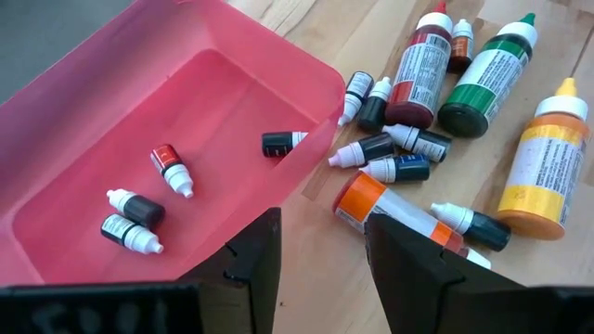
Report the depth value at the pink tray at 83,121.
273 millimetres
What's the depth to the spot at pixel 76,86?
251 millimetres
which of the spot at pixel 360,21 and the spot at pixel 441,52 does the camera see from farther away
The spot at pixel 360,21
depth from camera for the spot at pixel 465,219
189 millimetres
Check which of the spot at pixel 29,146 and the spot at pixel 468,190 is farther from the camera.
The spot at pixel 29,146
